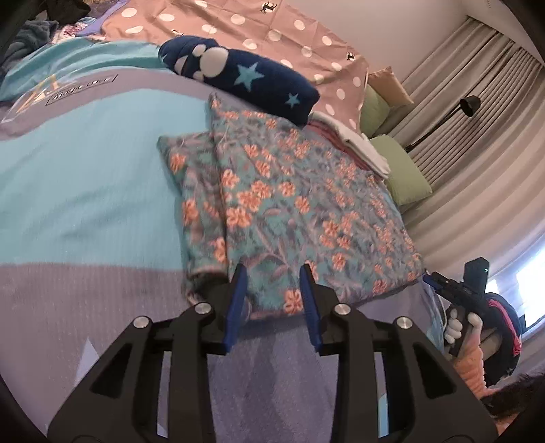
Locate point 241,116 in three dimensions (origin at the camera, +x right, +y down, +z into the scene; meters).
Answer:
(-0.043, -0.139, 0.267)

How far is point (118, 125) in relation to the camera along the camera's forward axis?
16.6 cm

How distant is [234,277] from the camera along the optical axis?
3.86 inches

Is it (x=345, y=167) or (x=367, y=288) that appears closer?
(x=367, y=288)

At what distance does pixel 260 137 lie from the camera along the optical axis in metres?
0.26

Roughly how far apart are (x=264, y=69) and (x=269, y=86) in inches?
1.47

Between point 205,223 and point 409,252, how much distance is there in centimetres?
38.6

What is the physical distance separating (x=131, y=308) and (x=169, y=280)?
1.26 inches

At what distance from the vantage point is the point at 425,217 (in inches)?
45.33

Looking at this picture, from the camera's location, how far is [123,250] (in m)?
0.11

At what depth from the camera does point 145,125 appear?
0.594ft

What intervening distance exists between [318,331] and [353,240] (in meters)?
0.21

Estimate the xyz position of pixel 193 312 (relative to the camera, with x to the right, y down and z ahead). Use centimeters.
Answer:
(-3.1, 3.8, 7.1)

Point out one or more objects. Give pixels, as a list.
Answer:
- bed (84, 190)

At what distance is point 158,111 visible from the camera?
0.20 m

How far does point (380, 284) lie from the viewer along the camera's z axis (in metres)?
0.23

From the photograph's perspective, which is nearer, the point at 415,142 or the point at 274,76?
the point at 274,76
